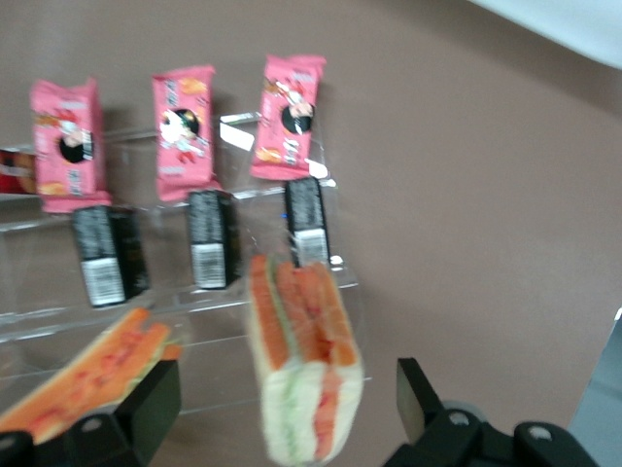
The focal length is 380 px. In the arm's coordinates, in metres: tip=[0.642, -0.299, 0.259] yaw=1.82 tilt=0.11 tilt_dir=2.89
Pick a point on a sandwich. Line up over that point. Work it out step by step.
Sandwich: pixel (306, 365)
Where the gripper would land: (292, 353)
Gap right in the image ≈ 0.006 m
Gap up in the image ≈ -0.005 m
Image right, in the arm's axes = (cos(yaw), sin(yaw)) = (cos(1.82), sin(1.82)) = (-0.247, 0.969)
Image up, in the arm's axes = (-sin(yaw), cos(yaw)) = (-0.969, -0.247)
Move = gap right × image right + gap up × image up = 0.006 × (-0.247, 0.969) + (-0.005) × (-0.969, -0.247) = (0.003, 0.007) m
Target = tip + move = (0.642, -0.299) + (0.003, 0.007) = (0.645, -0.292) m
Length of the move = √(0.003² + 0.007²) = 0.008 m
Lined up already (within 0.02 m)? 0.008 < 0.02, so yes
